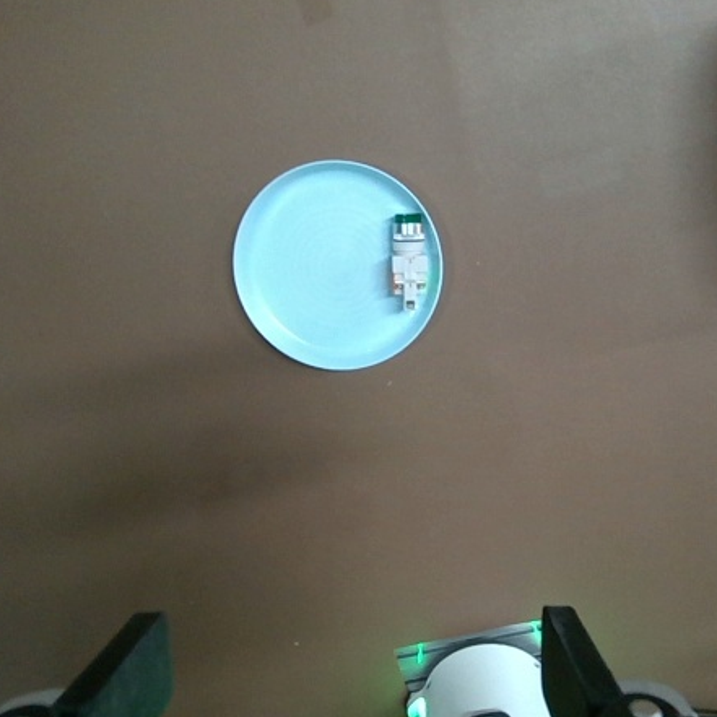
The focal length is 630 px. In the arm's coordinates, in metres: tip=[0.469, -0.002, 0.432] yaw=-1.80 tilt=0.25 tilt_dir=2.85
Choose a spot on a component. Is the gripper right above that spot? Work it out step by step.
Component: at (413, 260)
Spot straight below the gripper: (394, 293)
Gap right in the picture ≈ 0.018 m
Gap up in the picture ≈ 0.034 m
Picture right, in the arm's axes = (cos(yaw), sin(yaw)) = (cos(-1.80), sin(-1.80)) = (-0.227, -0.974)
Picture up, in the arm's axes = (-sin(yaw), cos(yaw)) = (0.974, -0.227)
Move = gap right × picture right + gap up × picture up = 0.018 × (-0.227, -0.974) + 0.034 × (0.974, -0.227) = (0.029, -0.025) m
New position = tip + move = (0.469, -0.002) + (0.029, -0.025) = (0.498, -0.027) m
Length of the move = √(0.029² + (-0.025)²) = 0.038 m
Lined up (within 0.02 m)? 0.038 ≥ 0.02, so no
